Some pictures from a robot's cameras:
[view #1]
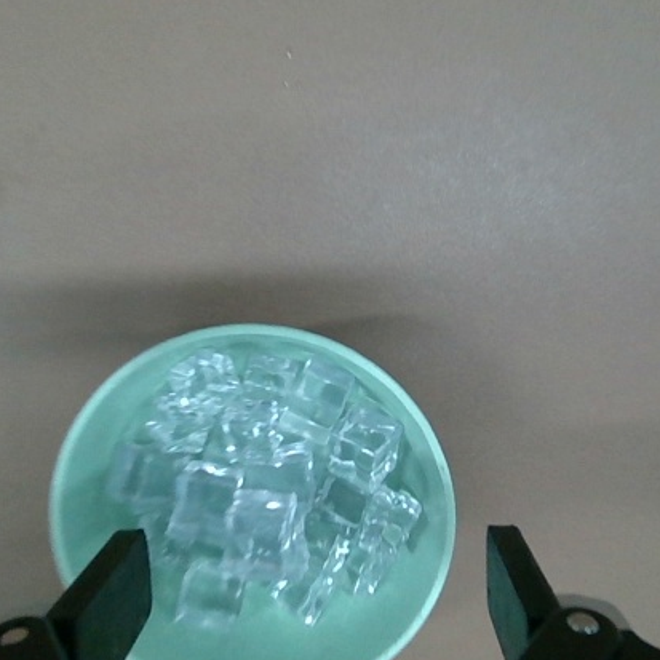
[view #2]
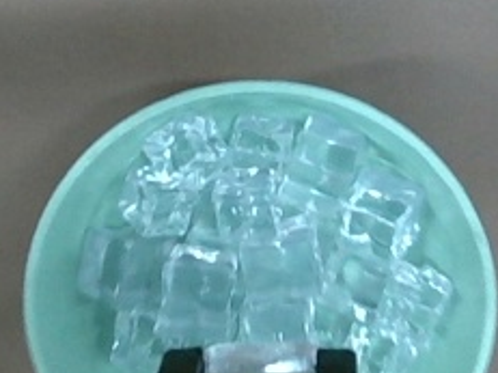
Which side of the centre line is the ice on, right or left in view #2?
Right.
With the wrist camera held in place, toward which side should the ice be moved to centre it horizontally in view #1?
Right.
